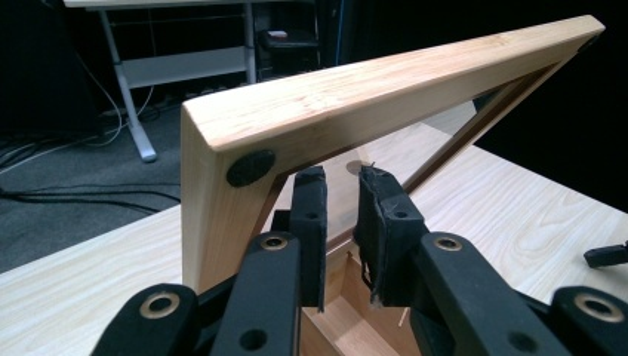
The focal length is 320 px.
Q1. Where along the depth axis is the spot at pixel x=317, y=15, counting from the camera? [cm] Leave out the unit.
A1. 222.8

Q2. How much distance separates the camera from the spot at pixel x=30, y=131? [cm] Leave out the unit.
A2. 157.0

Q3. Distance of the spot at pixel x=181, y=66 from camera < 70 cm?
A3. no

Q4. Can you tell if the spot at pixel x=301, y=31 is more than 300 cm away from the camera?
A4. no

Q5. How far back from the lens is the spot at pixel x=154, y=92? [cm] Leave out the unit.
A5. 208.7

